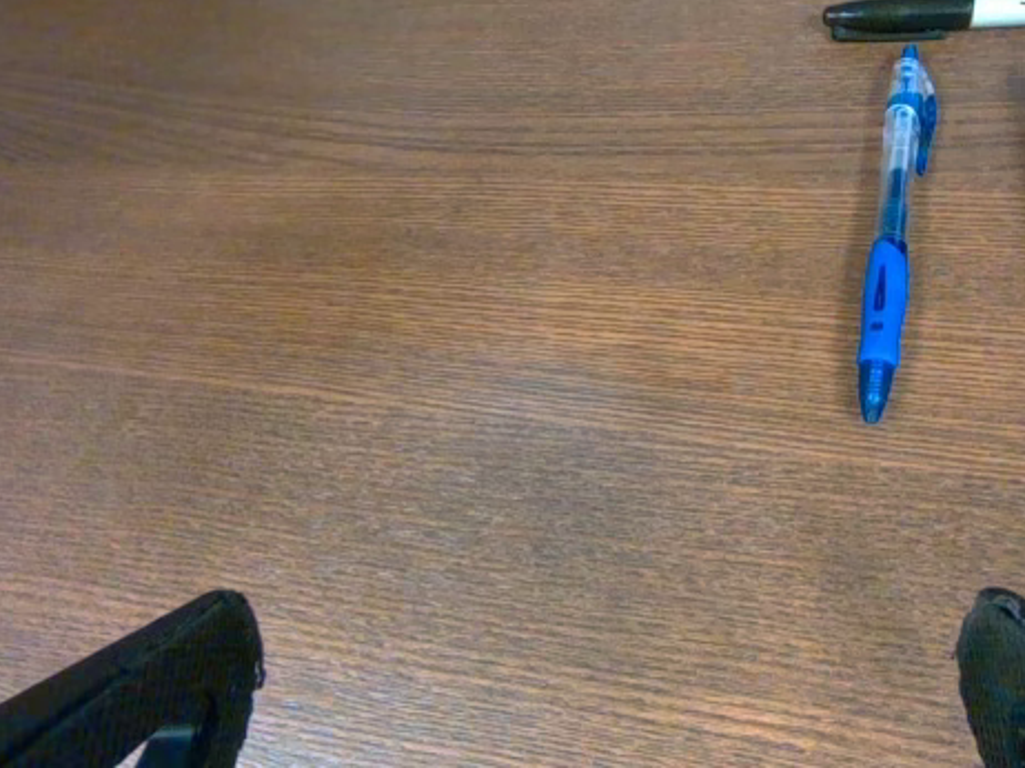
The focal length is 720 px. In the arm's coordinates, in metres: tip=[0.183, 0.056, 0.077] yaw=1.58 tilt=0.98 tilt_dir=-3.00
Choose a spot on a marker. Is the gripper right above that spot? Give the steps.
Marker: at (890, 16)
Spot straight below the gripper: (687, 694)
Error right in the picture: about 0.084 m
Error up in the picture: about 0.220 m
Picture right, in the arm's axes = (cos(yaw), sin(yaw)) = (cos(1.58), sin(1.58)) = (-0.009, 1.000)
Picture up, in the arm's axes = (-sin(yaw), cos(yaw)) = (-1.000, -0.009)
Move = error right * picture right + error up * picture up = 0.084 * (-0.009, 1.000) + 0.220 * (-1.000, -0.009) = (-0.221, 0.082) m
Goal = tip + move = (0.183, 0.056) + (-0.221, 0.082) = (-0.038, 0.138) m
Distance to move = sqrt((-0.221)^2 + 0.082^2) = 0.236 m
Lined up (within 0.02 m)? 0.236 >= 0.02, so no
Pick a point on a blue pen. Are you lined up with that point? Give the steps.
Blue pen: at (910, 120)
Spot straight below the gripper: (687, 694)
Error right in the picture: about 0.081 m
Error up in the picture: about 0.168 m
Picture right, in the arm's axes = (cos(yaw), sin(yaw)) = (cos(1.58), sin(1.58)) = (-0.009, 1.000)
Picture up, in the arm's axes = (-sin(yaw), cos(yaw)) = (-1.000, -0.009)
Move = error right * picture right + error up * picture up = 0.081 * (-0.009, 1.000) + 0.168 * (-1.000, -0.009) = (-0.169, 0.079) m
Goal = tip + move = (0.183, 0.056) + (-0.169, 0.079) = (0.014, 0.135) m
Distance to move = sqrt((-0.169)^2 + 0.079^2) = 0.187 m
Lined up (within 0.02 m)? 0.187 >= 0.02, so no
